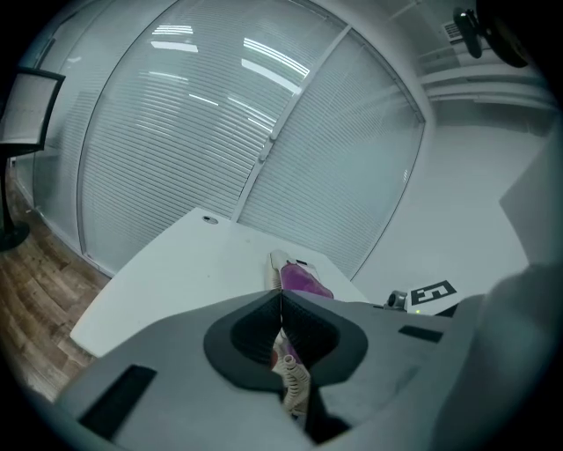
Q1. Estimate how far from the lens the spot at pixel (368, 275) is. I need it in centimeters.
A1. 96.2 centimeters

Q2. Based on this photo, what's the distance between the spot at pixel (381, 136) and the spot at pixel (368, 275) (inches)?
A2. 41.6 inches

